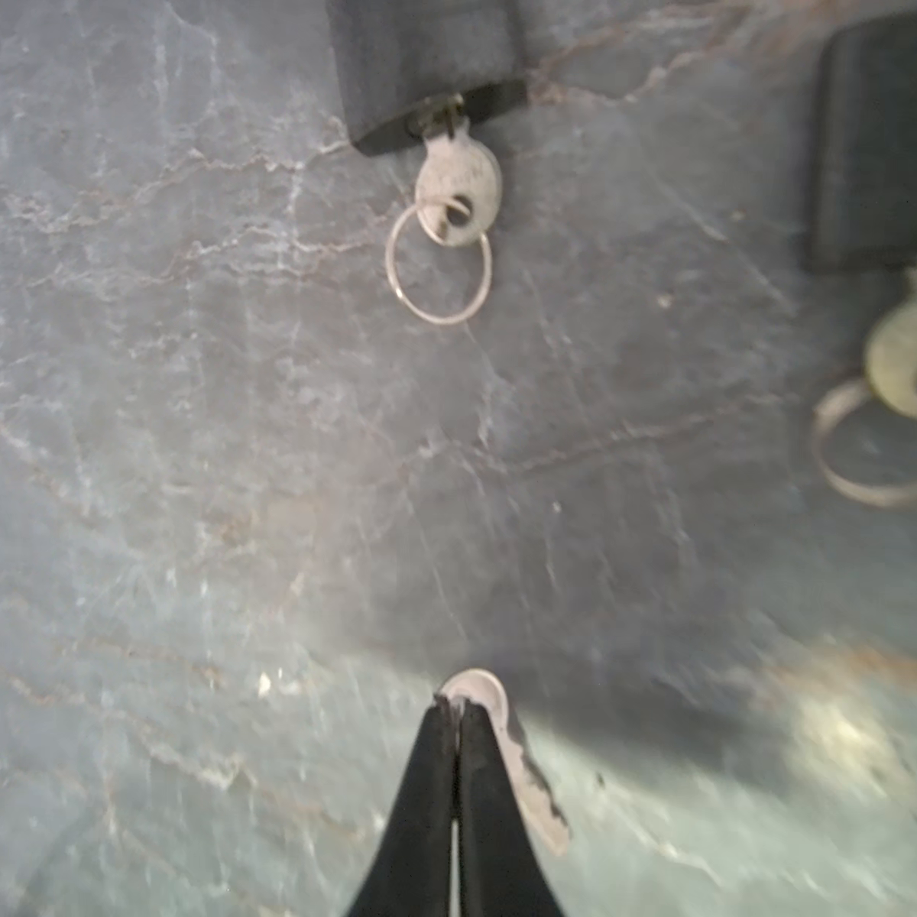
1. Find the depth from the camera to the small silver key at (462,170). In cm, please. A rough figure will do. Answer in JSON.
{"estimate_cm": 9}
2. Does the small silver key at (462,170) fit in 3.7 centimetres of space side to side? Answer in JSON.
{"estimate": true}
